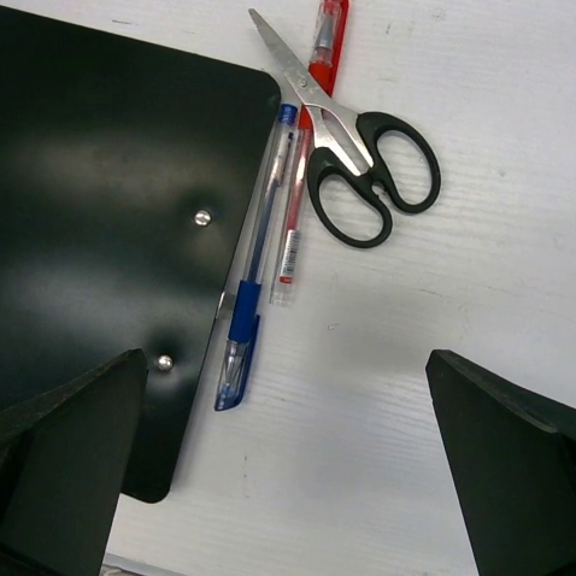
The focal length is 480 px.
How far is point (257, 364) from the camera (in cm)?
23.3
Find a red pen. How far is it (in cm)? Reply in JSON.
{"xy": [331, 15], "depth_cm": 21.1}
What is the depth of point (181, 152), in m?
0.225
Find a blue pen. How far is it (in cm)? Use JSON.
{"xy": [244, 329], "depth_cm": 22.5}
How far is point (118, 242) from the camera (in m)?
0.232
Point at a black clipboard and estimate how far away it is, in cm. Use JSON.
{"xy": [70, 151], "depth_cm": 23.2}
